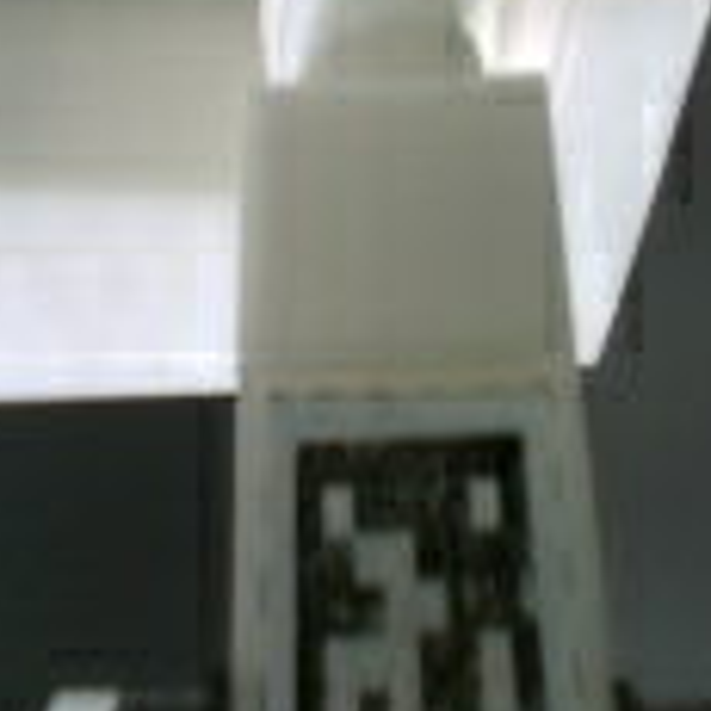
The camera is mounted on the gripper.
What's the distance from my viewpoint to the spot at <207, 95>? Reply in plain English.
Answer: Its depth is about 5.8 in.
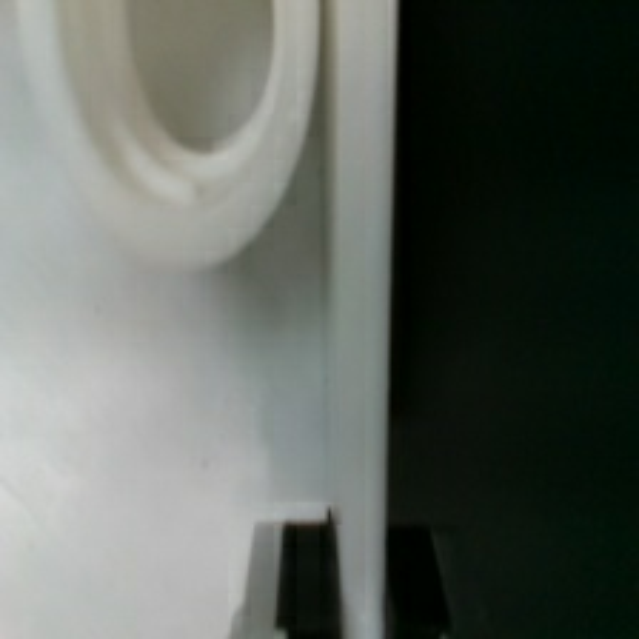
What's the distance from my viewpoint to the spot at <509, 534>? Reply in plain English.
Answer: Its depth is about 5.2 in.
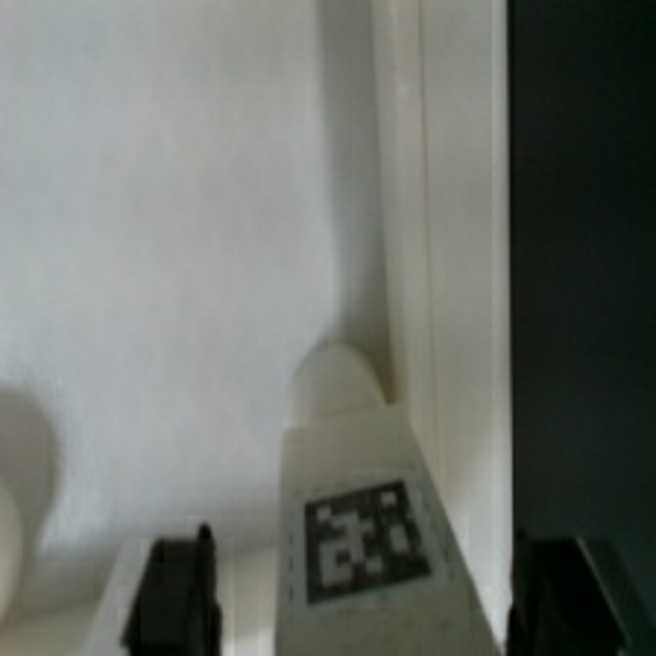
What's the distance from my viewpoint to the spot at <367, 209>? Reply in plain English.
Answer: Its depth is about 5.5 in.
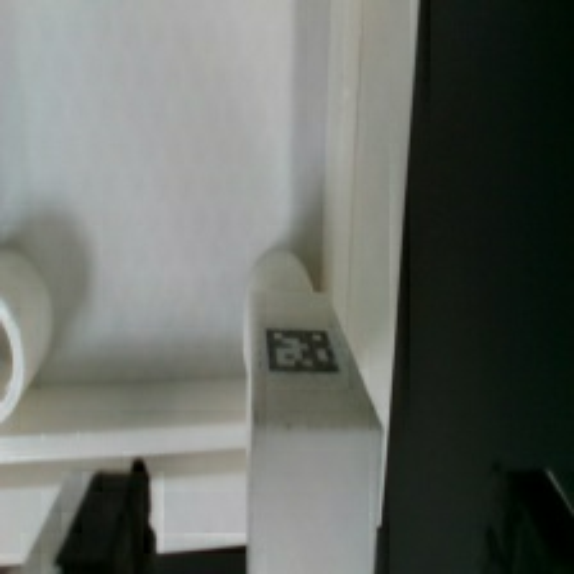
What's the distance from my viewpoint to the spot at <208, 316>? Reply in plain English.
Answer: Its depth is about 7.3 in.
